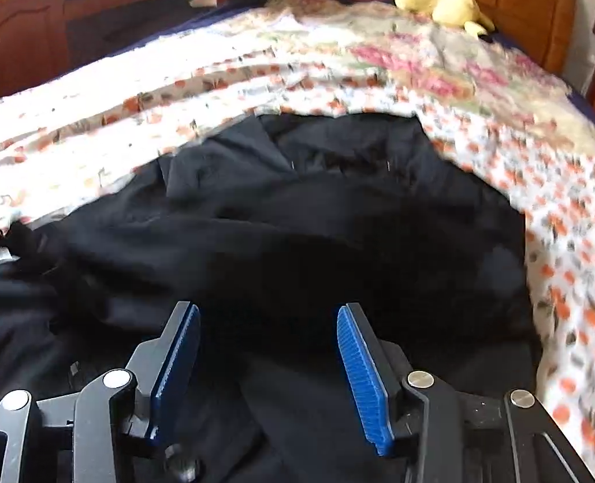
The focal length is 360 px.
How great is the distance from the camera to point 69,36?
960 millimetres

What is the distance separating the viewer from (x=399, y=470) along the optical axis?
0.17 metres

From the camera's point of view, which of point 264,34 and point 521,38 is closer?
point 264,34

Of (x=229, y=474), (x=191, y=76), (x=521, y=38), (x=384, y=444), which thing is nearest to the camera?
(x=384, y=444)

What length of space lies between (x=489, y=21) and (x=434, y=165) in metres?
1.32

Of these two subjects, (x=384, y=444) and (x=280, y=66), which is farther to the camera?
(x=280, y=66)

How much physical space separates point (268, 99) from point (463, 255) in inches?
16.00

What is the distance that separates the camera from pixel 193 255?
0.22 meters

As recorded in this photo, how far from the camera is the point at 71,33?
38.00 inches

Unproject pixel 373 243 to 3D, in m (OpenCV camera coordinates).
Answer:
(0.057, 0.002, 0.264)

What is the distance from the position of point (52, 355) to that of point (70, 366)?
0.02 m

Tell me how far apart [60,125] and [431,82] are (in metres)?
0.79

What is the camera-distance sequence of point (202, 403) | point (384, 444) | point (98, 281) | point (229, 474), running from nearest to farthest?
point (384, 444) < point (229, 474) < point (202, 403) < point (98, 281)

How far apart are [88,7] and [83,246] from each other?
50.57 inches

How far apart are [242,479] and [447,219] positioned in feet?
0.91

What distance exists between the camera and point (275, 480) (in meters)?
0.16

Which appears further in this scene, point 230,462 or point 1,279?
point 1,279

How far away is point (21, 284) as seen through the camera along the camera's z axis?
0.22 metres

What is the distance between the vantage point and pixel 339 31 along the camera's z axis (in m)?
1.03

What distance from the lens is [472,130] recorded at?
0.57m

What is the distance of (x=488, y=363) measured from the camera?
23.6cm

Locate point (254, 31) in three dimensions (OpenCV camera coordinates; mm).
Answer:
(-118, -615, 911)

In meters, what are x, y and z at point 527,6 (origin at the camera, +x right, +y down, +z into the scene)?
(1.087, -1.041, 1.105)
